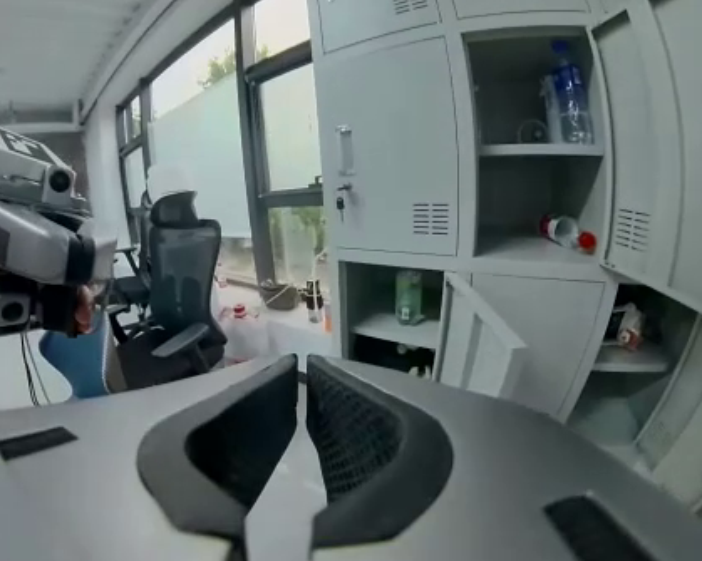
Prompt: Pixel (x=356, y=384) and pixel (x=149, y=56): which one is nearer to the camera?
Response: Pixel (x=356, y=384).

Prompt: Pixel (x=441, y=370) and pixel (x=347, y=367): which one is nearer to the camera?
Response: Pixel (x=347, y=367).

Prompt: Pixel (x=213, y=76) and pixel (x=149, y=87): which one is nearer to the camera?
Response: Pixel (x=213, y=76).

